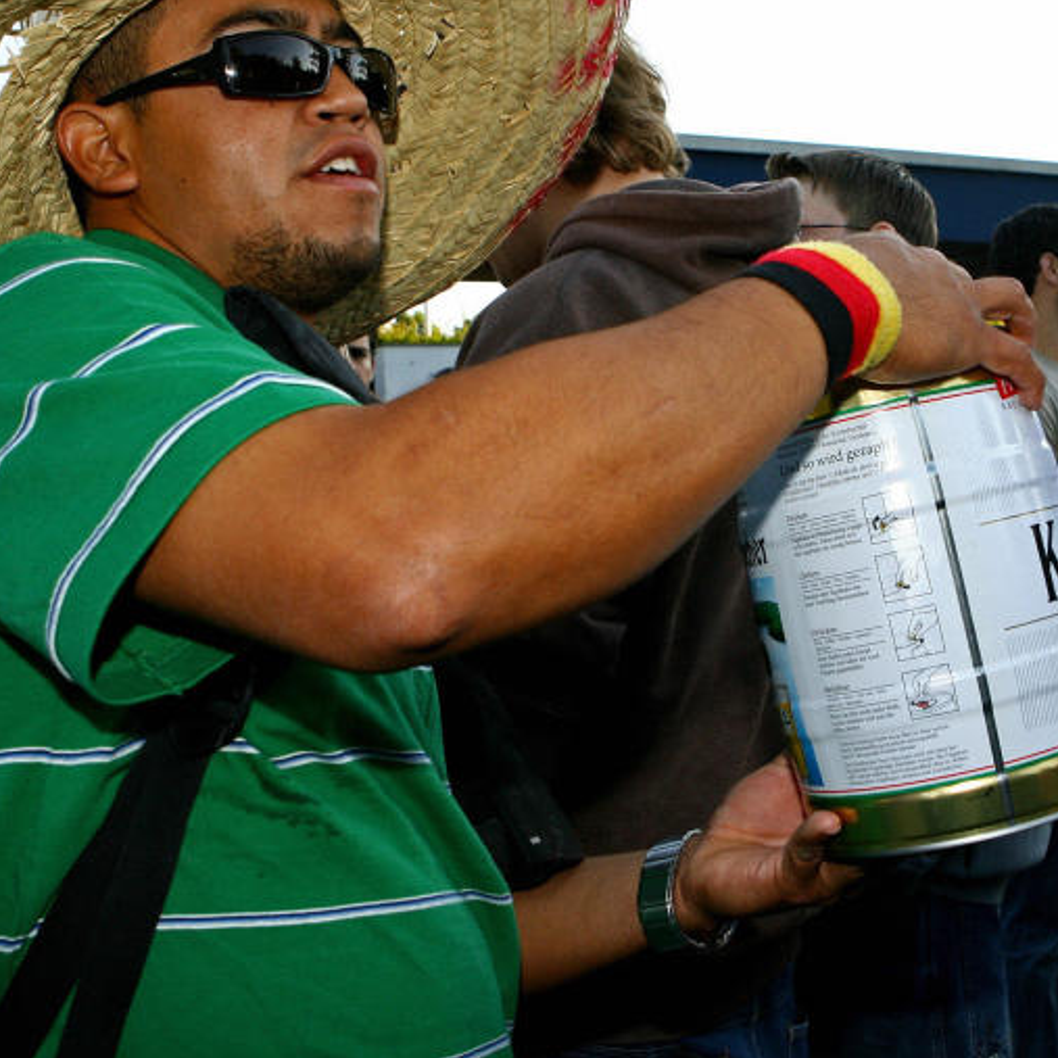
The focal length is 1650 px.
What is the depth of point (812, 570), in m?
0.672
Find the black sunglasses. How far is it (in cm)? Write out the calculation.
Location: (280, 71)
Endpoints: (97, 101), (399, 78)
Size in the image = √((399 − 97)² + (101 − 78)²) = 303 px
Actual size ≈ 16.7 cm
Distance = focal length × actual size ÷ size in the image = 1650 × 16.7 ÷ 303 = 90.9 cm
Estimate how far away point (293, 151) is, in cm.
91.1
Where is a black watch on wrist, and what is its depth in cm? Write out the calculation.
Location: (666, 904)
Endpoints: (652, 848), (687, 950)
Size in the image = √((687 − 652)² + (950 − 848)²) = 108 px
Actual size ≈ 6.1 cm
Distance = focal length × actual size ÷ size in the image = 1650 × 6.1 ÷ 108 = 93.2 cm
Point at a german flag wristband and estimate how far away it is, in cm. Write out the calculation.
Location: (837, 301)
Endpoints: (785, 247), (887, 355)
Size in the image = √((887 − 785)² + (355 − 247)²) = 149 px
Actual size ≈ 6.1 cm
Distance = focal length × actual size ÷ size in the image = 1650 × 6.1 ÷ 149 = 67.6 cm
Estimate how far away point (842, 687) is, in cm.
67.2
